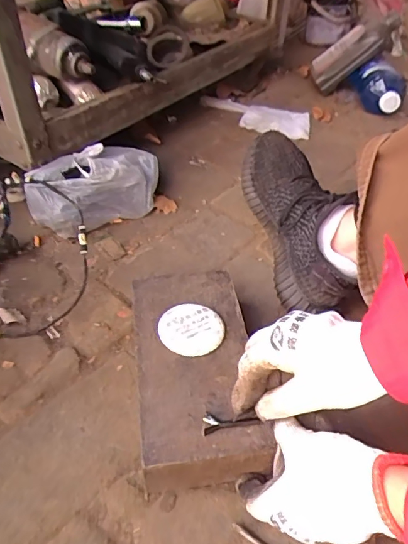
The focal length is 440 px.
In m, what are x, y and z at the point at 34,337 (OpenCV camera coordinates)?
(-0.198, 0.077, 0.514)

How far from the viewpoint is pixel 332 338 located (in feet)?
1.110

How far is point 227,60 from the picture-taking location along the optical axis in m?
0.866

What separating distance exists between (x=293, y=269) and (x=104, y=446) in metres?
0.291

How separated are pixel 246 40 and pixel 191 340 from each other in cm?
73.4

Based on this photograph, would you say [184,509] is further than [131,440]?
No

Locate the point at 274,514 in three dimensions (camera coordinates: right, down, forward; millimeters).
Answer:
(52, 179, 325)

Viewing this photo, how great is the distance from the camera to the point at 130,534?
1.246 ft

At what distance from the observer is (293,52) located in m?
1.249

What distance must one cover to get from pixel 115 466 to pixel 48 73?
548mm

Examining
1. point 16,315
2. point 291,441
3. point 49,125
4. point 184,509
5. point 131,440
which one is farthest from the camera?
point 49,125

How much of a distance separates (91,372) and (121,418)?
0.214 ft

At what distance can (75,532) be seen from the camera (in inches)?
14.73

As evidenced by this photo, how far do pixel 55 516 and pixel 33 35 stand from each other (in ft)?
1.974

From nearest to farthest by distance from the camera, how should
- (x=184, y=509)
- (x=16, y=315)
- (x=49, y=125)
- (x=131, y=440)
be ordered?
(x=184, y=509) → (x=131, y=440) → (x=16, y=315) → (x=49, y=125)

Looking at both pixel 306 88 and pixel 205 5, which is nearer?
pixel 205 5

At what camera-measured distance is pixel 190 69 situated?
2.577 ft

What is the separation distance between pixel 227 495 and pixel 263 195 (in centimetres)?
35.0

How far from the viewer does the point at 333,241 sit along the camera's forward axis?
492 millimetres

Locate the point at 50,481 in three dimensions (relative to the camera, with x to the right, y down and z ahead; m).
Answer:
(-0.142, 0.194, 0.407)

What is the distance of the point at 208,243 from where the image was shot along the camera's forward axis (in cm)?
65.6

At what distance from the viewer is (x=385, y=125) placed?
1.004 meters

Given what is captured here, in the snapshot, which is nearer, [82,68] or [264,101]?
[82,68]
